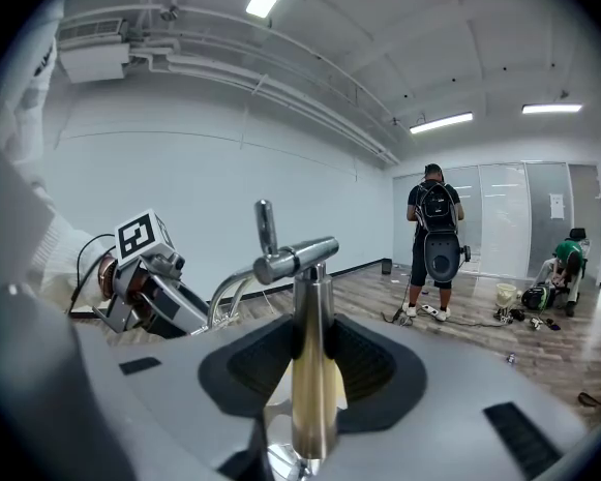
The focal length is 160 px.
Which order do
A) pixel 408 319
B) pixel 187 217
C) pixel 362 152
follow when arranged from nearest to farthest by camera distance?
pixel 408 319, pixel 187 217, pixel 362 152

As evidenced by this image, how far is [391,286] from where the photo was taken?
230.7 centimetres

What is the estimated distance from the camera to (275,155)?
2.221 m

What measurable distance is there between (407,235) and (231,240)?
4.040m

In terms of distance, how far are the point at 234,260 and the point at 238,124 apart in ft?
6.297

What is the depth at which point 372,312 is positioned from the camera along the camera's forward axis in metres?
1.587

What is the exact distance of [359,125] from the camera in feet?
9.902

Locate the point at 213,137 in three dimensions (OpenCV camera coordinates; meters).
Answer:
(-1.175, -1.369, 1.724)

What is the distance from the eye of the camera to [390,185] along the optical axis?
12.781ft

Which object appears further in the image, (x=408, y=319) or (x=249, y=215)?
(x=249, y=215)

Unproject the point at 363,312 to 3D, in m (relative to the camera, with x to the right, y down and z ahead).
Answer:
(0.713, 0.833, 1.606)

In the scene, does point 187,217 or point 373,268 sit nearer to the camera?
point 187,217

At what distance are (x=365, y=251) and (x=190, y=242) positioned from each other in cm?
340.8

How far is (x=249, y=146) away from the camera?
6.558 feet

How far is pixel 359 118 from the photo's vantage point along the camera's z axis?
2953mm

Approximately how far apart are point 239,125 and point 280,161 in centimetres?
82.0

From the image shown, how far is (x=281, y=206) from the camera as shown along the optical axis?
7.635 ft

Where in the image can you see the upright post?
(311, 321)
